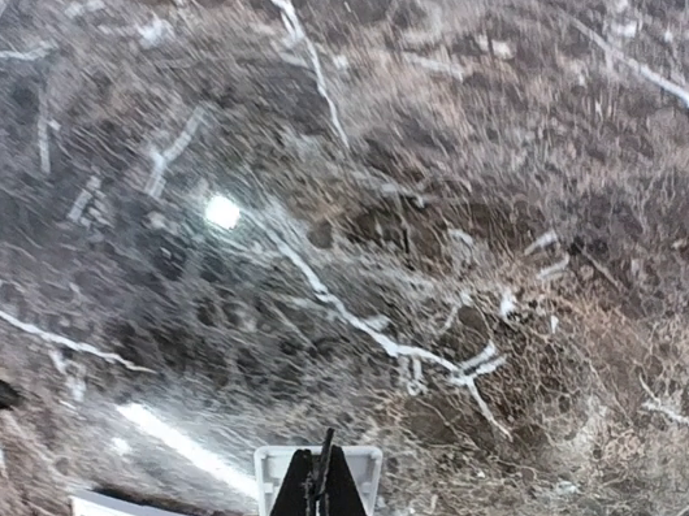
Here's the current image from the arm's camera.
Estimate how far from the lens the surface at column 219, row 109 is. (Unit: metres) 0.280 metres.
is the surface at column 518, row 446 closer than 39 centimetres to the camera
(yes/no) Yes.
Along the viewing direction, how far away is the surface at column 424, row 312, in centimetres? 24.7 centimetres.
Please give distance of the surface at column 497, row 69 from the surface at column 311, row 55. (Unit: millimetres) 124 millimetres.
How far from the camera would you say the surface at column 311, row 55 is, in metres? 0.277 metres.
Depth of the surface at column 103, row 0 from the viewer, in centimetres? 31.4 centimetres.
